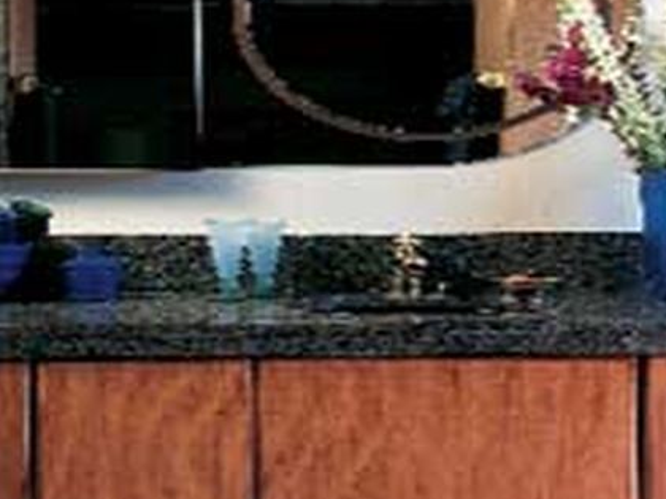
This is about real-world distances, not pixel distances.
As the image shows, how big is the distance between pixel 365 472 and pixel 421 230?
91cm

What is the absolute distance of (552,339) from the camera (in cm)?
294

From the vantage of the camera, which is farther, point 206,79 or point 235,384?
point 206,79

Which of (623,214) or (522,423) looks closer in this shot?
(522,423)

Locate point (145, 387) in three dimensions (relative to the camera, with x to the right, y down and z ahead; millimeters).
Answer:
(-300, 221, 2960)

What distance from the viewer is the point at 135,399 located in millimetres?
2960

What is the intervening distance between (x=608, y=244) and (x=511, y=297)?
44 cm

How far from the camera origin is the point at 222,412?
295 centimetres

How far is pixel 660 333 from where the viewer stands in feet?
9.65

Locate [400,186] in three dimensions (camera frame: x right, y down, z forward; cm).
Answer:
(14, -13, 375)

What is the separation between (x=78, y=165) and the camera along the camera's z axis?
3.73 meters

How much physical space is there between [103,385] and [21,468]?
19cm

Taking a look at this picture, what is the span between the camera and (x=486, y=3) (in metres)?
3.73

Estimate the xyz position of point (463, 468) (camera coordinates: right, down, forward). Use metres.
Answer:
(0.21, 0.35, 2.94)

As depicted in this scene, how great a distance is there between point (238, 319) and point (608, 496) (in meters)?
0.67

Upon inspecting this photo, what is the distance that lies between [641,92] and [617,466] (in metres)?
0.90

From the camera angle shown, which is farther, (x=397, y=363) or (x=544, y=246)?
(x=544, y=246)

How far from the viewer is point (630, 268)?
3.75 meters

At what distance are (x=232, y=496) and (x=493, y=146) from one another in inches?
43.5

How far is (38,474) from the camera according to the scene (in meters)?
2.96

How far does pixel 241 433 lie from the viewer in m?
2.95
